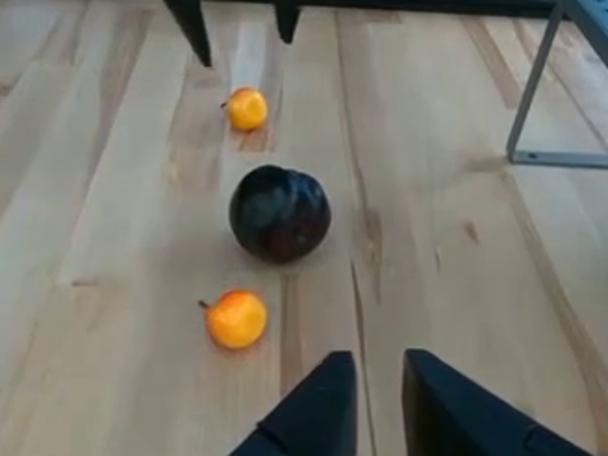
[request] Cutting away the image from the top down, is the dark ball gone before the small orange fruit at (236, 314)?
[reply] yes
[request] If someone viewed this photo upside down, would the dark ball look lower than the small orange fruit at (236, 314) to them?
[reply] yes
